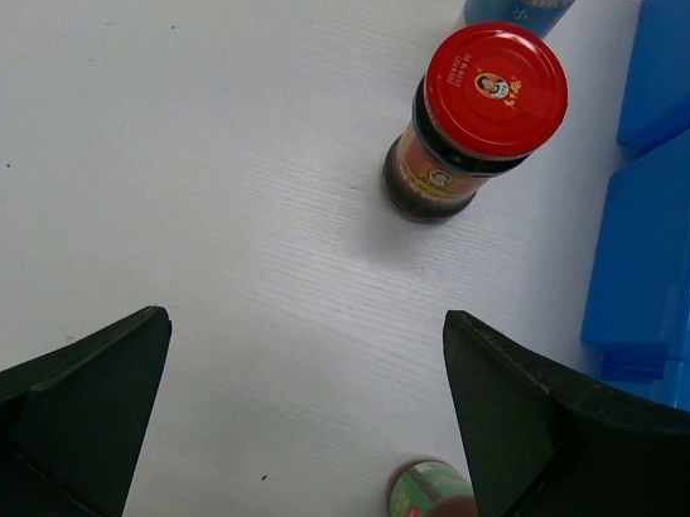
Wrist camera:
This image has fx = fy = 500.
How far does the point at (165,204) lie from the point of view of this shot in metres? -> 0.340 metres
Quick one: depth of the point at (655,228) in metres? -> 0.299 metres
Tell me whether the point at (136,226) is closer to the camera than the point at (671,337). Write 1 for yes and 0 for no. -> 0
Say which is more distant from the camera: the point at (445,198) or the point at (371,22). -> the point at (371,22)
What distance separates the point at (671,337) from the point at (371,22) in metres? -> 0.290 metres
